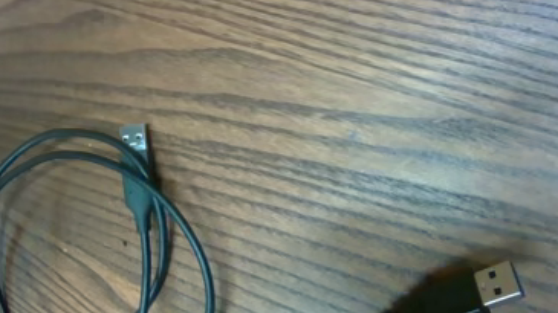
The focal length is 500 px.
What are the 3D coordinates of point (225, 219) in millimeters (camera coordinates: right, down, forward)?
(-23, 27, 213)

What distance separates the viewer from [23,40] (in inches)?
10.49

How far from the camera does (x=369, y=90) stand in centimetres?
18.9

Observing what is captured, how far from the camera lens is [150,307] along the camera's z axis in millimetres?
225

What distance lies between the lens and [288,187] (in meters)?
0.201

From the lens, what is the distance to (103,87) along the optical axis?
242mm

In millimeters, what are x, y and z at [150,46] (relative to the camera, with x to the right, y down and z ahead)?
(-60, -51, 231)

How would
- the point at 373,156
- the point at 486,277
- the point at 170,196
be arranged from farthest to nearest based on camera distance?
the point at 170,196 > the point at 373,156 > the point at 486,277

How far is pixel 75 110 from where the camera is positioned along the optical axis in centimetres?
25.0

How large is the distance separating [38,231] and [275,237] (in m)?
0.143

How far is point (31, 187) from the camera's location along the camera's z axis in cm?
26.4

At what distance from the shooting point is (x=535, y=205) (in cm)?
16.6

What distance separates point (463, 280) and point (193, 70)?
13.8 cm

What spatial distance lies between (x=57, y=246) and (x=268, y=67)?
15.0 centimetres

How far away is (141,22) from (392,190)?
0.454 ft

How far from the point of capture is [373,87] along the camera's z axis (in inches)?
7.41

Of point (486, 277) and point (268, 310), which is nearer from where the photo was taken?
point (486, 277)

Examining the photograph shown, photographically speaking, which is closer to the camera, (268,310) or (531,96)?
(531,96)

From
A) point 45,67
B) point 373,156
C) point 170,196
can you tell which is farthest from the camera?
point 45,67

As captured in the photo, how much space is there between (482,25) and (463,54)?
0.035 ft

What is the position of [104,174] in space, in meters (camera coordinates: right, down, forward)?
(-0.087, 0.009, 0.241)

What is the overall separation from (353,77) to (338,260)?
0.070 m

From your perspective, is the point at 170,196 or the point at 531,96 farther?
the point at 170,196
